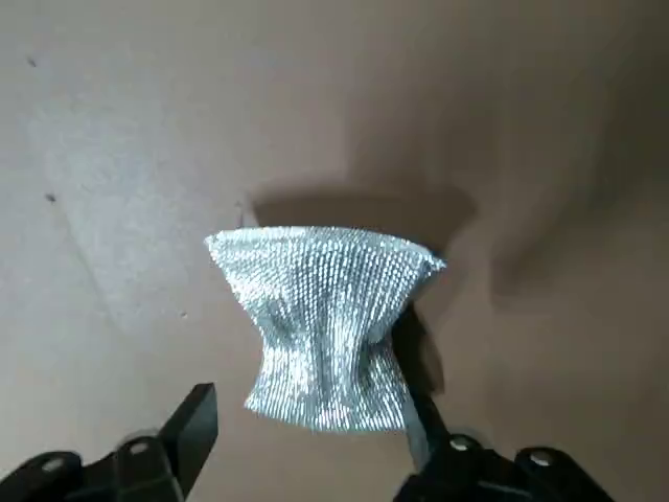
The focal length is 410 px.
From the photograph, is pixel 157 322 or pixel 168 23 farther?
pixel 157 322

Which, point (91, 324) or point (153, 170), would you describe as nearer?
point (153, 170)

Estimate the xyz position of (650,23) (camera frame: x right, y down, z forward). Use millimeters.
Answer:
(103, -75, 132)

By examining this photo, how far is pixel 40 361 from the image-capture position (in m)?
0.23

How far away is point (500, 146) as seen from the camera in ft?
0.50

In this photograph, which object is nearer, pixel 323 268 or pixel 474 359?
pixel 323 268

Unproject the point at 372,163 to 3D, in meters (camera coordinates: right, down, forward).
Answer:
(0.015, -0.035, 0.160)

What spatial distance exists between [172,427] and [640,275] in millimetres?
191

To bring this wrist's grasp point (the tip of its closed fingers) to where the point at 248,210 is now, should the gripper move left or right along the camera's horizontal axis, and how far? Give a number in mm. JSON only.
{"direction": "left", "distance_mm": 29}

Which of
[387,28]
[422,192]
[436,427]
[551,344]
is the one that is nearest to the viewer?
[436,427]

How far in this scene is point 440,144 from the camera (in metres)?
0.15

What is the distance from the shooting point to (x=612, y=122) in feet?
0.48

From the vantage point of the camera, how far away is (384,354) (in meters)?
0.18

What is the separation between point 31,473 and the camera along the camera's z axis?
0.301 ft

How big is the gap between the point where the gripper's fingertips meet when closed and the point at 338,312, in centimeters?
3.3

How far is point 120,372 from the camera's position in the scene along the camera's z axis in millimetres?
225

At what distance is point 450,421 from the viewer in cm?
22.2

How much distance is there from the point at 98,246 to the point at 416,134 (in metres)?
0.15

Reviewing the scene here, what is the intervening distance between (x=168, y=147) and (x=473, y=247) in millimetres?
133

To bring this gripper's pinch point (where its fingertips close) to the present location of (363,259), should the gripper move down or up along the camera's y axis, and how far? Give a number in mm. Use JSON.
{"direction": "up", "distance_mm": 52}

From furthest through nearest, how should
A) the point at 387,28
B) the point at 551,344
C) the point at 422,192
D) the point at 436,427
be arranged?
1. the point at 551,344
2. the point at 422,192
3. the point at 387,28
4. the point at 436,427

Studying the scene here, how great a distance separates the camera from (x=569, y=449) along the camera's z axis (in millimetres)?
225

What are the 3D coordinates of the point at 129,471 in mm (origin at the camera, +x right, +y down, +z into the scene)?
(-47, 50, 91)

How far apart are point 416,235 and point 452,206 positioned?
1.9 centimetres

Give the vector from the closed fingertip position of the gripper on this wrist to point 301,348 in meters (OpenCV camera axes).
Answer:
(-0.006, -0.014, 0.017)

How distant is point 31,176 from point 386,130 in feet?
0.50

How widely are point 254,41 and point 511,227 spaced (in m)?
0.12
